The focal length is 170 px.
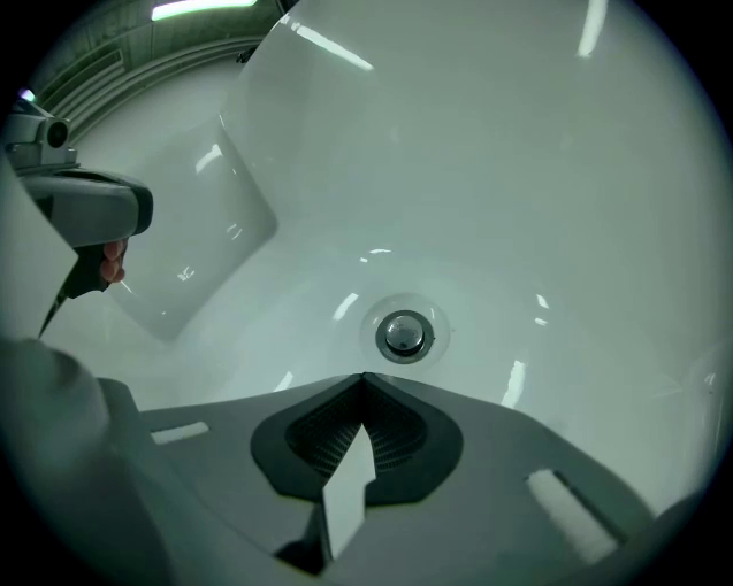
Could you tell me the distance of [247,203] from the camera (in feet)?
1.478

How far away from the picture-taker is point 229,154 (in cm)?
37.6

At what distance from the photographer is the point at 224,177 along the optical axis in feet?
1.308

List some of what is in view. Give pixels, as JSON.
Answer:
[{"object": "drain stopper", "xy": [403, 333]}]

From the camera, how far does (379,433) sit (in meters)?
0.085
